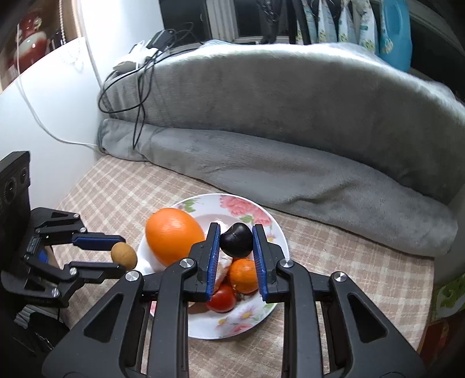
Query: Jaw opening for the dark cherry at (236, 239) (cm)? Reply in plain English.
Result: Side to side, the width of the dark cherry at (236, 239) is about 2 centimeters.
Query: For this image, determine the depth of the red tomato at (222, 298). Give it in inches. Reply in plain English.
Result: The camera is separated from the red tomato at (222, 298) by 6 inches.
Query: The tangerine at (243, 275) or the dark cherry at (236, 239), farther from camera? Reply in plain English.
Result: For the tangerine at (243, 275) versus the dark cherry at (236, 239), the deeper object is the tangerine.
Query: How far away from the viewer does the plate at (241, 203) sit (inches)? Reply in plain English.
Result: From the lens, the plate at (241, 203) is about 9 inches away.
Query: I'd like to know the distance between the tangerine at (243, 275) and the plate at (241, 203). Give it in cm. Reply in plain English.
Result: Straight-line distance, the tangerine at (243, 275) to the plate at (241, 203): 10 centimeters.
